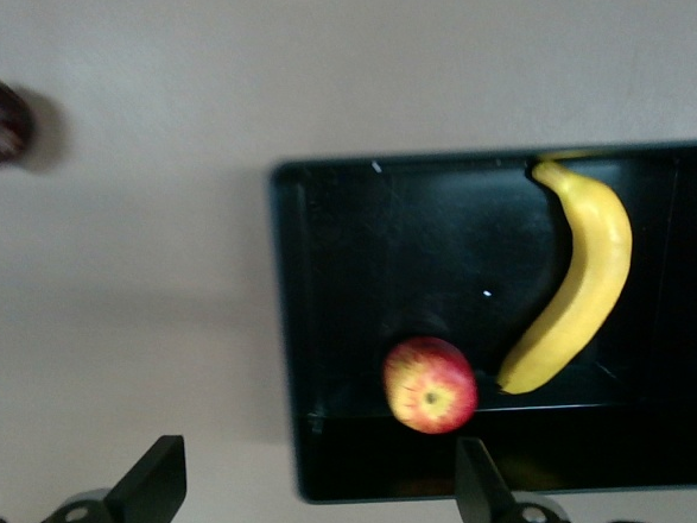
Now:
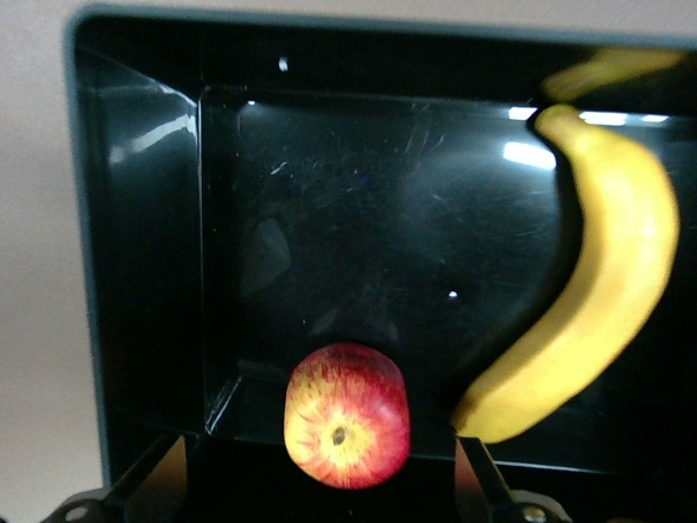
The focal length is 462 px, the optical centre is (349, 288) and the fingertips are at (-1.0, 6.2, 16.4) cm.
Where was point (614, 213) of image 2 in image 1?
[591, 229]
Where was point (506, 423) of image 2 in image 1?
[536, 376]
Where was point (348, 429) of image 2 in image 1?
[435, 392]
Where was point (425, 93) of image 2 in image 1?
[458, 164]
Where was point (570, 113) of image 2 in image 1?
[554, 166]
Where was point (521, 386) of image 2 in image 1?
[544, 350]
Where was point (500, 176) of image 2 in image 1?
[511, 210]
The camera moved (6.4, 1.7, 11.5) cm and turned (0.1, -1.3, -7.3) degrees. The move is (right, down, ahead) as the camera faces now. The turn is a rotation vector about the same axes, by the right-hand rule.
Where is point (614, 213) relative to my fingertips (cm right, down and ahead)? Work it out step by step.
Same point in image 1: (591, 229)
Lens distortion: small
With the camera's turn undone = (591, 229) rotated by (-0.1, 1.3, 7.3) degrees = (610, 261)
Shift in y = 261 − 213 = 48 px
Pixels from centre = 261 − 288 = -27 px
Depth = (focal length × move down − pixels from centre × move ahead) ÷ shift = (462 × 1.7 − (-27) × 11.5) ÷ 48 = (785.4 − (-310.5)) ÷ 48 = 1095.9 ÷ 48 = 22.8 cm
Right of the camera ≈ 13.2 cm
Down from the camera ≈ -3.7 cm
Offset = (right, down, depth) − fingertips = (13.2, -3.7, 22.8) − (-1.0, 6.2, 16.4) = (14.2, -9.9, 6.4) cm
Is that point where the fingertips would close? no
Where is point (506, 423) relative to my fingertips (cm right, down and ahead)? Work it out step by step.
Same point in image 1: (536, 376)
Lens distortion: small, but the parallax is too slight for a reliable depth
Depth ≈ 25.3 cm
Right of the camera = (x − centre x) × depth ÷ focal length = (506 − 349) × 25.3 ÷ 462 = 8.6 cm
Down from the camera = (y − centre y) × depth ÷ focal length = (423 − 288) × 25.3 ÷ 462 = 7.4 cm
Offset = (right, down, depth) − fingertips = (8.6, 7.4, 25.3) − (-1.0, 6.2, 16.4) = (9.6, 1.2, 8.9) cm
Is that point where the fingertips would close? no
